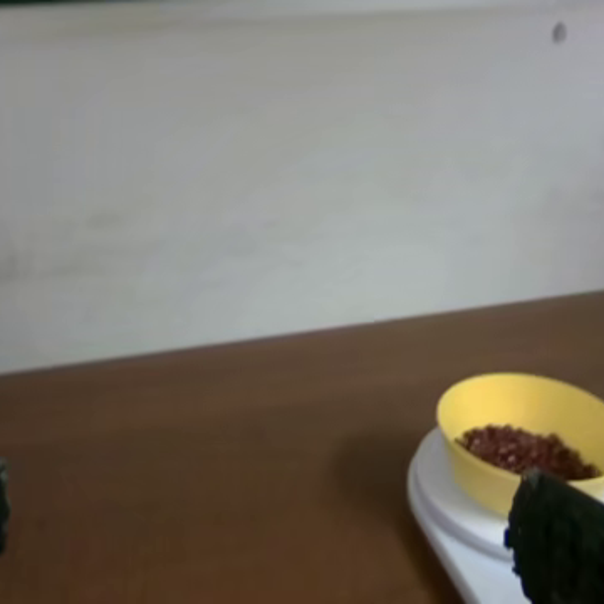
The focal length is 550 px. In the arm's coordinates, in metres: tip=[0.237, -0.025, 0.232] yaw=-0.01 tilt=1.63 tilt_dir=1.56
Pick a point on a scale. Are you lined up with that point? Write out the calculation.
Scale: at (462, 527)
Spot straight below the gripper: below the image
Error right in the image ~ 0.110 m
Error up in the image ~ 0.193 m
Image right, in the arm's axes = (cos(yaw), sin(yaw)) = (cos(-0.01), sin(-0.01)) = (1.000, -0.010)
Image up, in the arm's axes = (-sin(yaw), cos(yaw)) = (0.010, 1.000)
Move = error right * image right + error up * image up = 0.110 * (1.000, -0.010) + 0.193 * (0.010, 1.000) = (0.112, 0.192) m
New position = tip + move = (0.237, -0.025) + (0.112, 0.192) = (0.349, 0.167) m
Distance to move = sqrt(0.112**2 + 0.192**2) = 0.222 m
Lined up (within 0.02 m)? 0.222 >= 0.02, so no
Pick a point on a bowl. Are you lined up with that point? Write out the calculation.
Bowl: at (537, 403)
Spot straight below the gripper: below the image
Error right in the image ~ 0.192 m
Error up in the image ~ 0.277 m
Image right, in the arm's axes = (cos(yaw), sin(yaw)) = (cos(-0.01), sin(-0.01)) = (1.000, -0.010)
Image up, in the arm's axes = (-sin(yaw), cos(yaw)) = (0.010, 1.000)
Move = error right * image right + error up * image up = 0.192 * (1.000, -0.010) + 0.277 * (0.010, 1.000) = (0.195, 0.275) m
New position = tip + move = (0.237, -0.025) + (0.195, 0.275) = (0.432, 0.250) m
Distance to move = sqrt(0.195**2 + 0.275**2) = 0.337 m
Lined up (within 0.02 m)? 0.337 >= 0.02, so no
